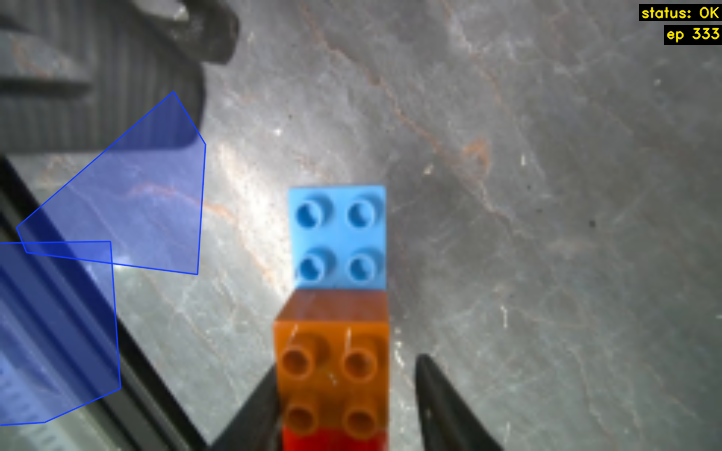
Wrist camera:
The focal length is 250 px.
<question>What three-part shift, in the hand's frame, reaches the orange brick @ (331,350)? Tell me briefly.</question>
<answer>The move is 0.007 m to the left, 0.028 m up and 0.015 m back.</answer>
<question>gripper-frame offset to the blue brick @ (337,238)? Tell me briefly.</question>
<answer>Travel 0.006 m to the left, 0.048 m up and 0.009 m forward.</answer>
